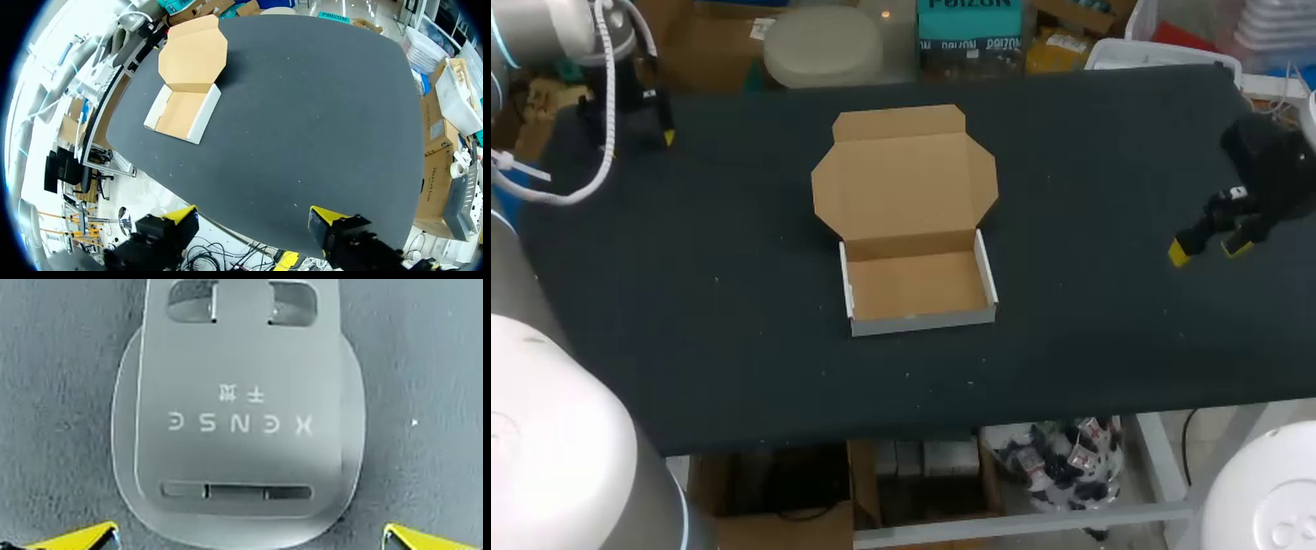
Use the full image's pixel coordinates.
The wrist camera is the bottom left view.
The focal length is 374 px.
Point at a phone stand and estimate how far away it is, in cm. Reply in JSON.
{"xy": [240, 415], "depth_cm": 10.3}
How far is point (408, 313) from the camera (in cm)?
12.7
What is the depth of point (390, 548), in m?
0.091
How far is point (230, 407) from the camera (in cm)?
10.3
